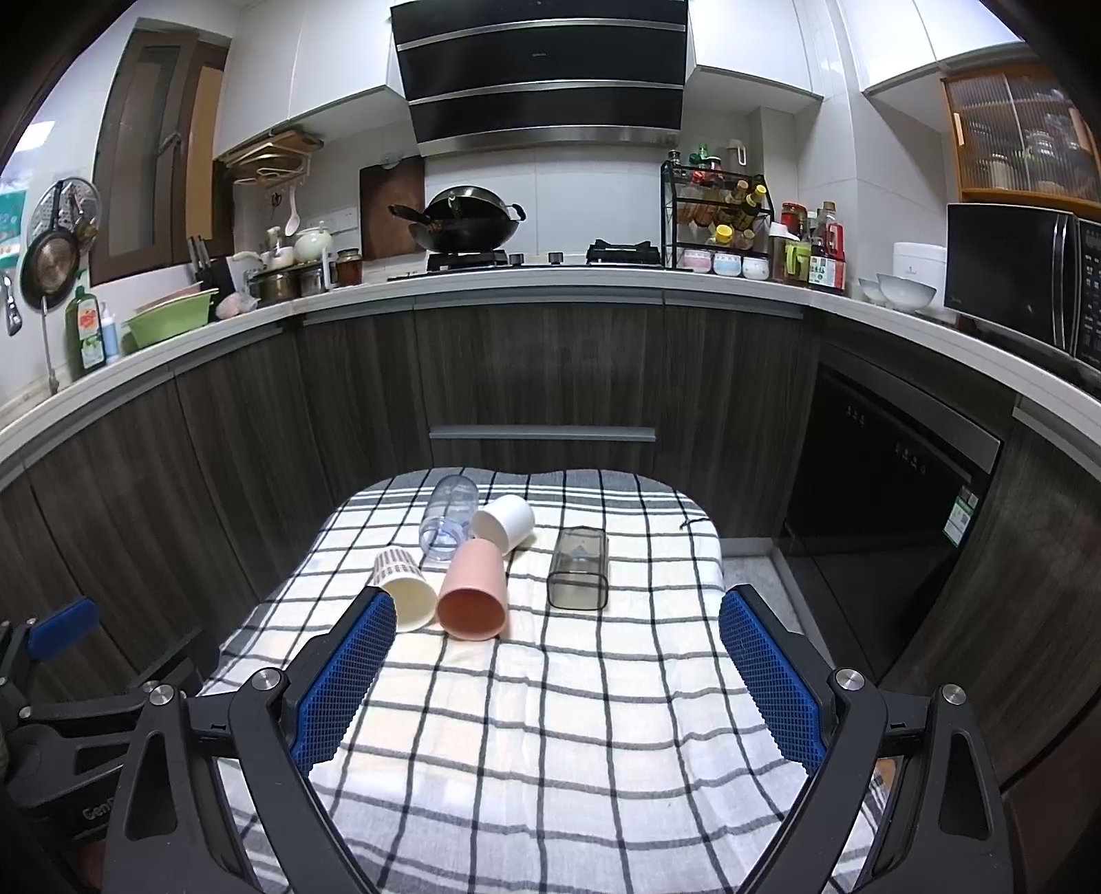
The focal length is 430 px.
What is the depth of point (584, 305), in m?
0.917
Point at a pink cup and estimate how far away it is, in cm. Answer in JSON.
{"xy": [475, 589], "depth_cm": 39.8}
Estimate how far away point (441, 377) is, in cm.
102.4
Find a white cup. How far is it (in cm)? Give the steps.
Pixel: (504, 522)
Edges: (487, 503), (521, 543)
Size in pixels = √((521 - 487)² + (543 - 503)²) = 52 px
Real size ≈ 6.8 cm
Distance from the camera = focal length · real size / size in pixels = 430 · 6.8 / 52 = 56.2 cm
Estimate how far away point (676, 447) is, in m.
1.072
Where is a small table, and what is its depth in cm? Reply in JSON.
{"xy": [701, 537], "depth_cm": 57.5}
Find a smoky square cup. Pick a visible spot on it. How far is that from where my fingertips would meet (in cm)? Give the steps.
Where the fingertips would meet: at (560, 590), depth ≈ 12.9 cm
Smoky square cup: at (580, 569), depth ≈ 52.5 cm
Ahead = object depth - fingertip depth = 52.5 - 12.9 = 39.6 cm
Right of the fingertips ≈ 2.8 cm
Down from the fingertips ≈ 8.4 cm
Straight-line distance = √(ahead² + right² + down²) = √(39.6² + 2.8² + 8.4²) = 40.6 cm
